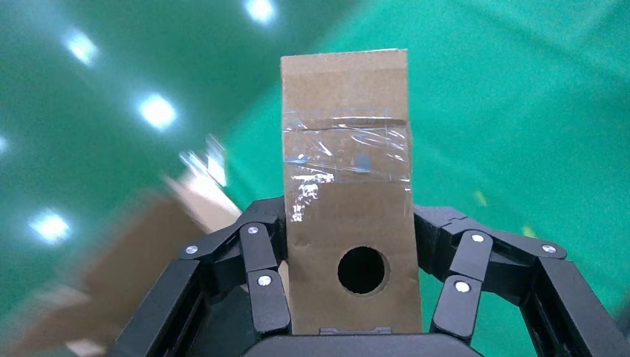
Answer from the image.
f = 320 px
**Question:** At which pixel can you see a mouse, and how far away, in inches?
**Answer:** No mouse in view, so I can't say.

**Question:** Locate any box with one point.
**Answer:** (x=348, y=223)

